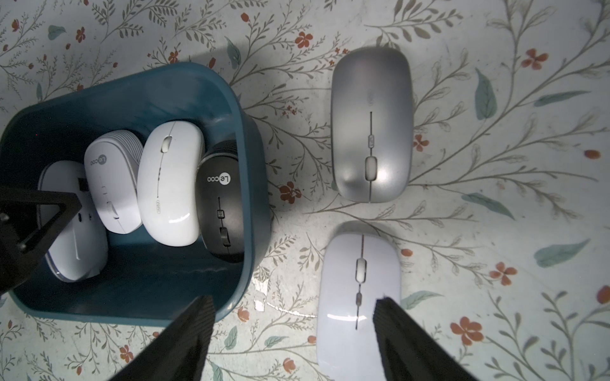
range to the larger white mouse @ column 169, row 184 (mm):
179
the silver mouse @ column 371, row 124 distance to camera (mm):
150
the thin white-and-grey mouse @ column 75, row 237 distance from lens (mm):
195
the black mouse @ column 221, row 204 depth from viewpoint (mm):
170
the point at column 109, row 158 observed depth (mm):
200
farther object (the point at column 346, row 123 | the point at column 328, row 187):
point at column 328, row 187
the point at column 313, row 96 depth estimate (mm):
185
